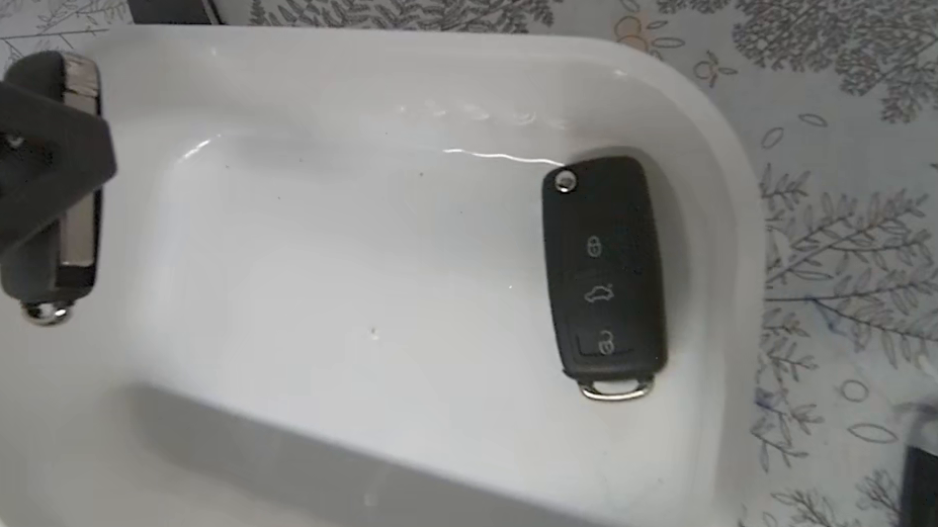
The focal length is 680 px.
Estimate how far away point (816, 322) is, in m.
0.20
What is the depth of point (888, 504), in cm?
18.8
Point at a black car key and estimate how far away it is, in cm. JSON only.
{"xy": [601, 233], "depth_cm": 20.6}
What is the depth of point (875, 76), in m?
0.20
